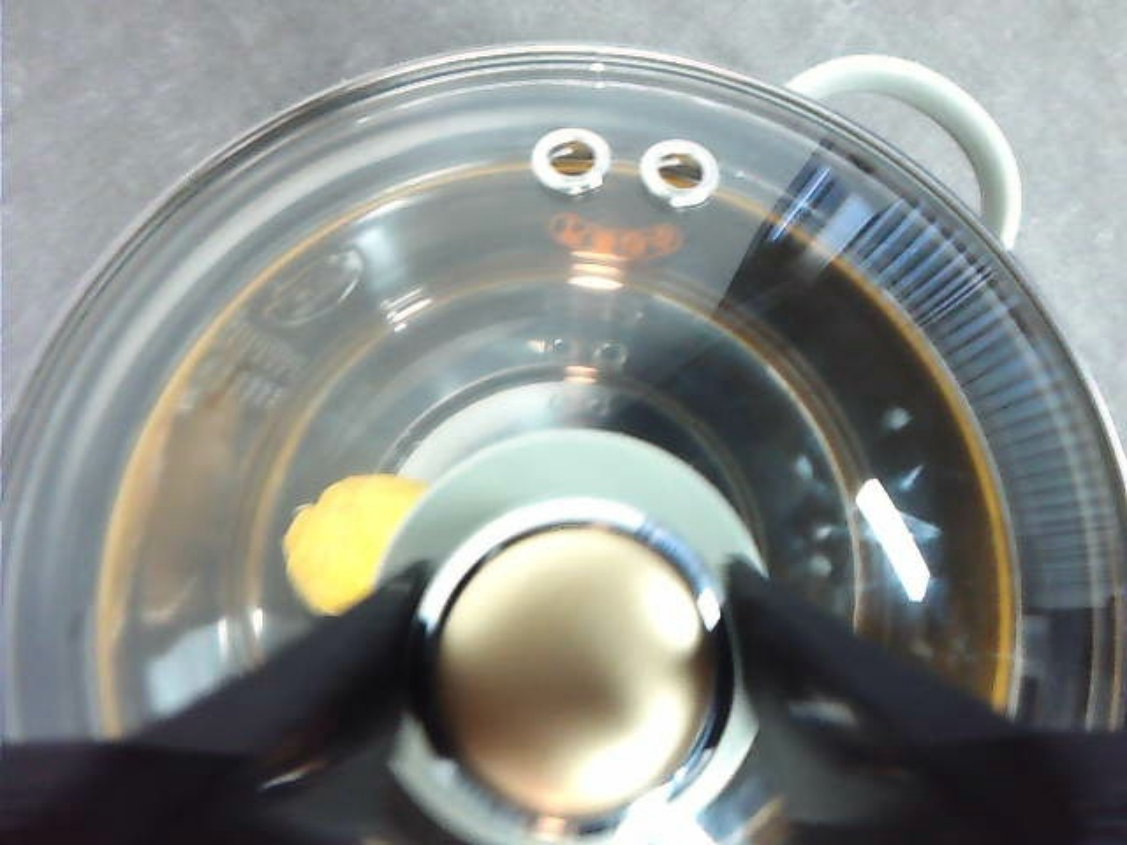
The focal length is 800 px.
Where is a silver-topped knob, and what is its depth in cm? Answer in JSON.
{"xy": [574, 536], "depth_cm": 10.7}
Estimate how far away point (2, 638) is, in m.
0.171
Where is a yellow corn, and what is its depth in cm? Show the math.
Pixel: (344, 539)
Edge pixels: (306, 602), (376, 474)
Span in pixels = sqrt((376 - 306)**2 + (602 - 474)**2) = 146 px
True span ~ 3.8 cm
Distance from the camera = focal length * true span / span in pixels = 800 * 3.8 / 146 = 20.8 cm
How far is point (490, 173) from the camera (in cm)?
19.2
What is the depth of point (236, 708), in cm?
8.5
